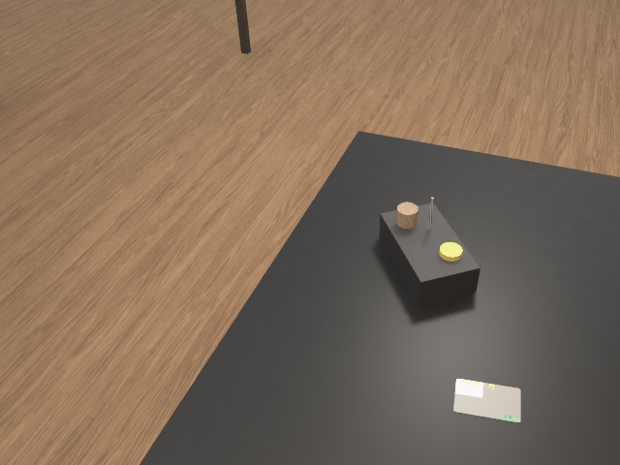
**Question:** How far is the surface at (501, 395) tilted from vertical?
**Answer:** 90°

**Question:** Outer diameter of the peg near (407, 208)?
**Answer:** 34mm

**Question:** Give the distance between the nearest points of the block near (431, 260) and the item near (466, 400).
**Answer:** 142mm

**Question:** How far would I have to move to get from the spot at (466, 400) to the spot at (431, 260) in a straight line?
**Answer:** 227mm

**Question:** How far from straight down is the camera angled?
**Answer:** 50°

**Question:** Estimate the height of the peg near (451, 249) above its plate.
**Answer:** 9mm

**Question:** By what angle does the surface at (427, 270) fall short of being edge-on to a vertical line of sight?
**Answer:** 90°

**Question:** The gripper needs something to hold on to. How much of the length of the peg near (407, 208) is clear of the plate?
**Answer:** 29mm

